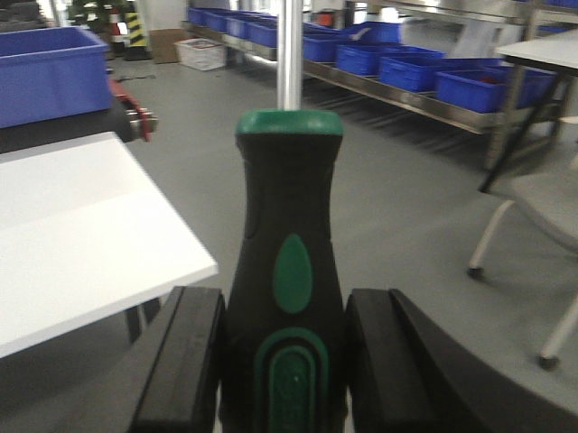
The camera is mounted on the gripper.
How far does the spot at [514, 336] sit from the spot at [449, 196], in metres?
Just about 0.963 m.
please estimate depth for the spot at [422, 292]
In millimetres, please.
The spot at [422, 292] sits about 1730 mm away.
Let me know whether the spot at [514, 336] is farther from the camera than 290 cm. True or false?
False
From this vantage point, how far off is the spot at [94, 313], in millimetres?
Somewhere near 640 mm.
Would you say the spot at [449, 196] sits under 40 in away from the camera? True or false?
False
